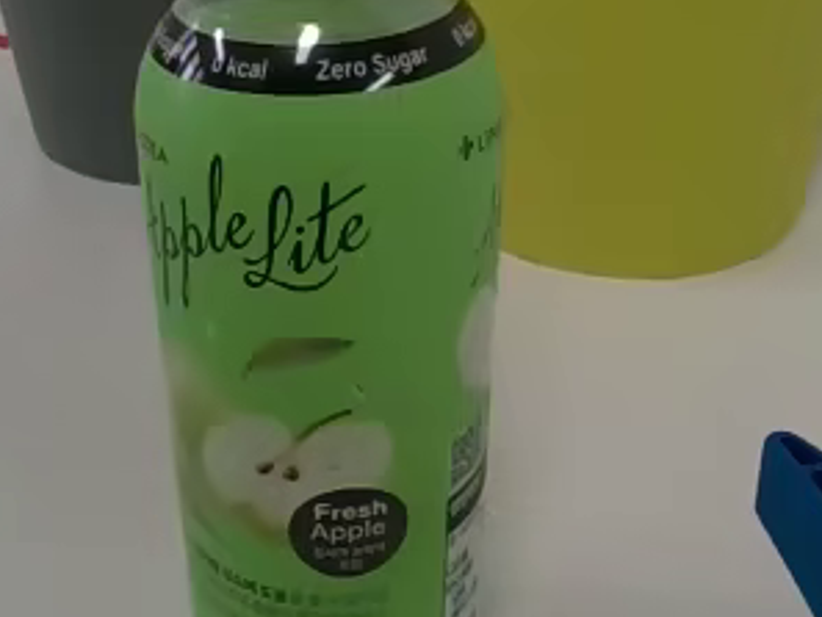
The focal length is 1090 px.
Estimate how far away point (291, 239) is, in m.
0.17
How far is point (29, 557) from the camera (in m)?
0.29
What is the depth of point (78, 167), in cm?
49.8
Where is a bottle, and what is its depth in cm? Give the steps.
Pixel: (322, 300)
Edge pixels: (153, 272), (496, 272)
Span in the image = 496 - 153 = 343 px
Physical span: about 5.9 cm
Distance from the camera = focal length * physical span / span in the image = 1090 * 5.9 / 343 = 18.7 cm
